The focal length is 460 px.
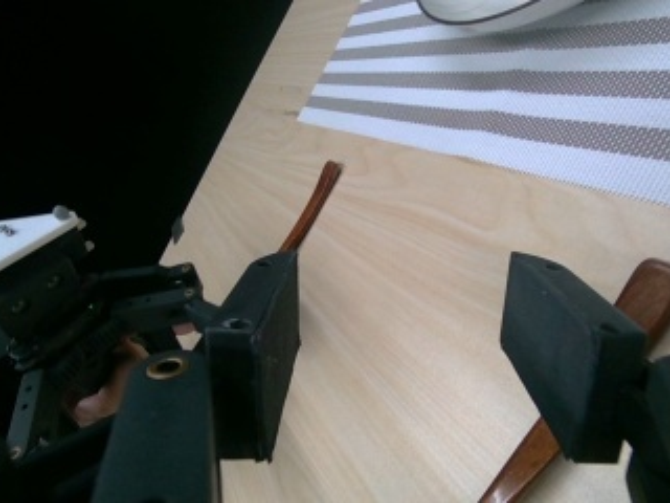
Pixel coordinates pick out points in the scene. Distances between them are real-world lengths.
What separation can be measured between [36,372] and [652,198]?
270 mm

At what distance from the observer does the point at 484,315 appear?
18.2 centimetres

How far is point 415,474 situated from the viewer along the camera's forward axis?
18.1cm

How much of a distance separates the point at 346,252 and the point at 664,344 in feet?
0.570

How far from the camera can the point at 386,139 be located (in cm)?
28.6

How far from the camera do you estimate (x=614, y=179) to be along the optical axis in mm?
159

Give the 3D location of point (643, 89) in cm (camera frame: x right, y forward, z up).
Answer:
(11.5, 16.2, 6.0)

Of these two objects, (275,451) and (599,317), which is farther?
(275,451)

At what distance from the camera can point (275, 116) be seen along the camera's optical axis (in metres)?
0.460

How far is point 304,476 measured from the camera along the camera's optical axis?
0.761ft

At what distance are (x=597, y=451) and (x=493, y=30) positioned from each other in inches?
7.40

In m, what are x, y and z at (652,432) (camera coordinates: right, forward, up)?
(0.045, 0.062, -0.026)

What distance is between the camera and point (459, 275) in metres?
0.200

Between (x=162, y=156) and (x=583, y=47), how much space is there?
883 mm

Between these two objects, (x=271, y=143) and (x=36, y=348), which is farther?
(x=271, y=143)

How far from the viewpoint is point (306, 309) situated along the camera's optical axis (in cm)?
28.6

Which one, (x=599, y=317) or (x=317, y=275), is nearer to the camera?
(x=599, y=317)

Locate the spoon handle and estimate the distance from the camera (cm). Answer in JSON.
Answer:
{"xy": [648, 300], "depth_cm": 13.0}
